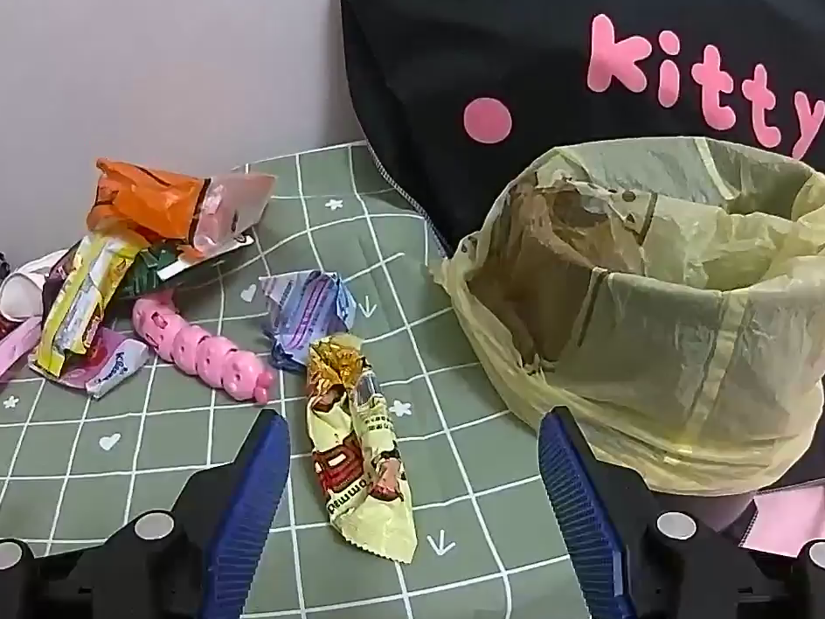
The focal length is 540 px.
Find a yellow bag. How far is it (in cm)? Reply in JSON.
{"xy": [667, 302], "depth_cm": 21.8}
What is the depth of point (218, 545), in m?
0.07
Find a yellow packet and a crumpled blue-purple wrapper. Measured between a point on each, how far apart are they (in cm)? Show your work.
Yellow packet: pixel (86, 302), depth ≈ 33.5 cm
Crumpled blue-purple wrapper: pixel (308, 316), depth ≈ 36.2 cm
Offset across the image ≈ 16.1 cm
Depth offset = 36.2 − 33.5 = 2.7 cm
Total distance = √(offset across the image² + depth offset²) = √(16.1² + 2.7²) = 16.3 cm
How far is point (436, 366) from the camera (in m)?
0.36
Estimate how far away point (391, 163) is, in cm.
42.7
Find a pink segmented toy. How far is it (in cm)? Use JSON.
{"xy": [204, 351], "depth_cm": 33.7}
